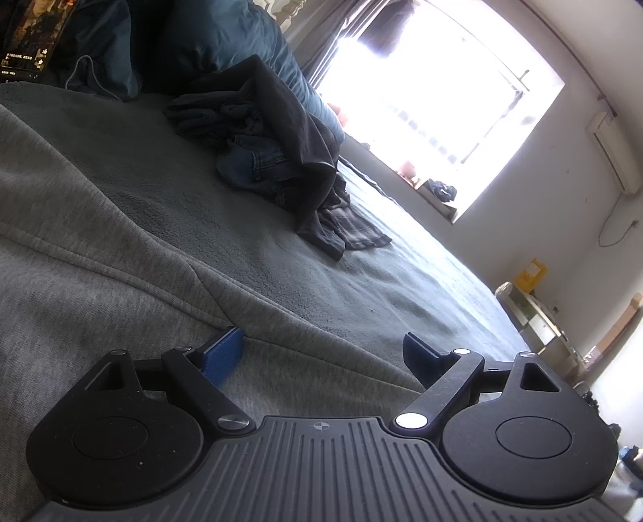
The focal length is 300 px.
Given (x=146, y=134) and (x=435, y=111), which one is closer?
(x=146, y=134)

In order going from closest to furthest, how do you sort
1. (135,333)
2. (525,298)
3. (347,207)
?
(135,333) < (347,207) < (525,298)

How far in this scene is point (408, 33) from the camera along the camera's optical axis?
1.886 m

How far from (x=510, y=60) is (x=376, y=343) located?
2.922 meters

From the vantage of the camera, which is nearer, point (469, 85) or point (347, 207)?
point (347, 207)

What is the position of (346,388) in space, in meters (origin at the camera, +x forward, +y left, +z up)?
(0.159, -0.013, -0.069)

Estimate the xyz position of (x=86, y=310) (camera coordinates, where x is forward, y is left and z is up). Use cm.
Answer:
(9.2, 9.4, -1.8)

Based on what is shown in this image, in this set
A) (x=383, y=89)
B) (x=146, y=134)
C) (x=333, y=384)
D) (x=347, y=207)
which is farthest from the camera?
(x=383, y=89)

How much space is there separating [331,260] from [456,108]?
2542 millimetres

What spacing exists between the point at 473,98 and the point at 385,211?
2.081m

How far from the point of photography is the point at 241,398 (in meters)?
0.115

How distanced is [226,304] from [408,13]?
2.538 meters

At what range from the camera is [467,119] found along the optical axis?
221.1 cm

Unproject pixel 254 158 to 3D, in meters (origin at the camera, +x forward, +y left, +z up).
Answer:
(0.333, 0.079, 0.126)

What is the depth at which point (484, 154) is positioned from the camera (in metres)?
2.216

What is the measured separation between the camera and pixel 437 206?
214.7cm

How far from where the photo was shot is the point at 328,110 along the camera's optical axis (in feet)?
3.617

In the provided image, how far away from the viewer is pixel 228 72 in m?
0.357

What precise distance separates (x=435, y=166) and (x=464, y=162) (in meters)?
0.299

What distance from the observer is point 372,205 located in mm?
836

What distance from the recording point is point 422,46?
1927 mm

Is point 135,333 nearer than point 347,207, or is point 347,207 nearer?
point 135,333

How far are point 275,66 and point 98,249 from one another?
72.1 cm
